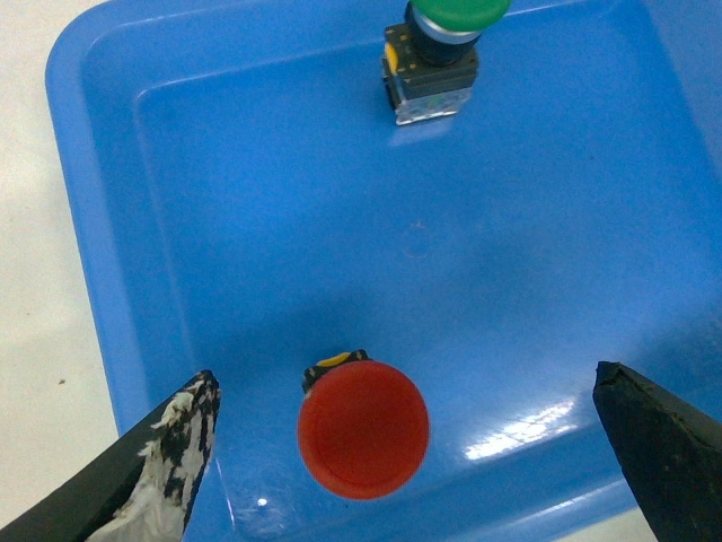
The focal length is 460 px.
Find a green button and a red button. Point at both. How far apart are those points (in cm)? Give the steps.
Green button: pixel (442, 46), depth ~ 17.1 cm
Red button: pixel (363, 427), depth ~ 12.9 cm
Difference in the image plane ~ 13.4 cm
Depth difference = 17.1 - 12.9 = 4.2 cm
Total distance = sqrt(difference in the image plane**2 + depth difference**2) = sqrt(13.4**2 + 4.2**2) = 14.0 cm
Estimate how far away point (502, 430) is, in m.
0.210
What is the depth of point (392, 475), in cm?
12.7
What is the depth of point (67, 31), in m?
0.186
